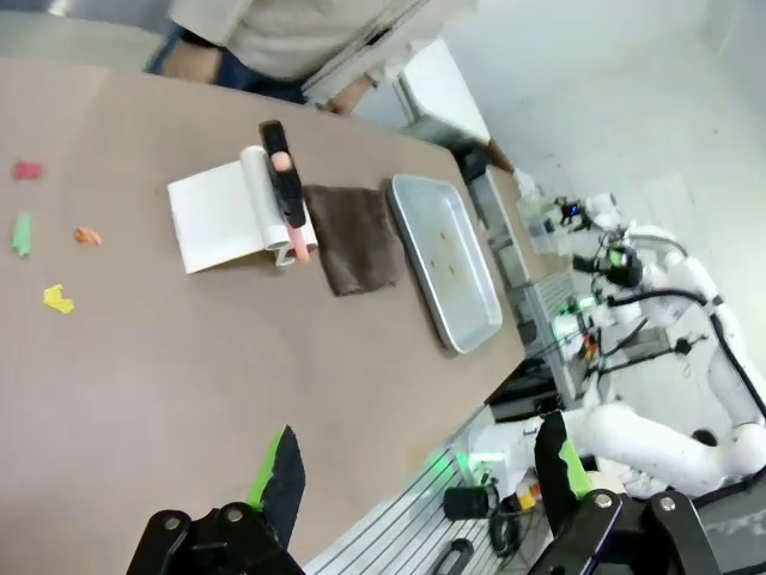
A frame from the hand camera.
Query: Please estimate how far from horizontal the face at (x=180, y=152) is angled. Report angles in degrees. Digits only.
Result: 0
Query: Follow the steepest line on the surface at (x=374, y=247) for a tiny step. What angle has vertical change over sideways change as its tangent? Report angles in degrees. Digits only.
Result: 6
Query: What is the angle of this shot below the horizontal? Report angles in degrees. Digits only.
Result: 34
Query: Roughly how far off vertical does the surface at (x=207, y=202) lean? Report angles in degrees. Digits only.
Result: 42
